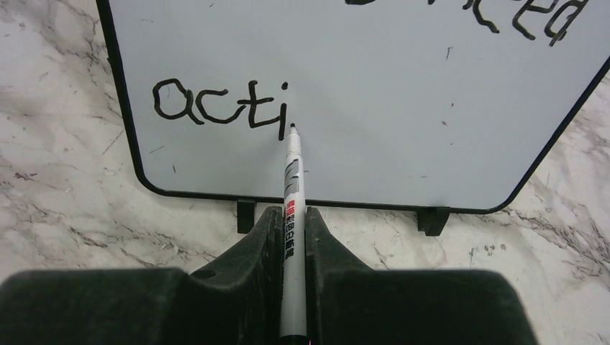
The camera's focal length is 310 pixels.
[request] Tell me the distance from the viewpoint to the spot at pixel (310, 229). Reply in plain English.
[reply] It's 0.111m away.
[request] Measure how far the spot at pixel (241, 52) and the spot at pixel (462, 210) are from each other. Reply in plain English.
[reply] Best guess: 0.219m.
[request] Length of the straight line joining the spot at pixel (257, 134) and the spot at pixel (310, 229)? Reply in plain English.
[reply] Somewhere around 0.114m.
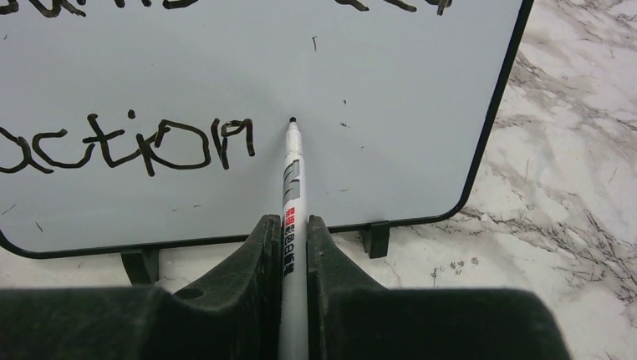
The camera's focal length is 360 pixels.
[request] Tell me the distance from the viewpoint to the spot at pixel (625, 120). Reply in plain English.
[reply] It's 0.348m away.
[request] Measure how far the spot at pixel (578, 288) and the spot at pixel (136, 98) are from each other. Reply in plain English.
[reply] Best guess: 0.339m.
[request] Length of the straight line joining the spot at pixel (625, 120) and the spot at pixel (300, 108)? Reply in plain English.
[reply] Somewhere around 0.341m.
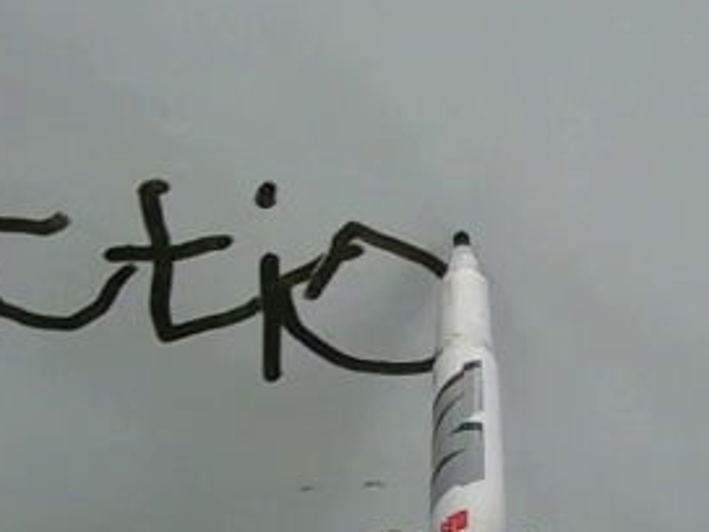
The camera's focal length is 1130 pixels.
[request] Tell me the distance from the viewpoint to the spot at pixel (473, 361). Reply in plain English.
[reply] It's 0.168m away.
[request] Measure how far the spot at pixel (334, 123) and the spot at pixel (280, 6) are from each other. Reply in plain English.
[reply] Best guess: 0.021m.
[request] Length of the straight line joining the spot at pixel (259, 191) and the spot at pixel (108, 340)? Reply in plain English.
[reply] Somewhere around 0.042m.
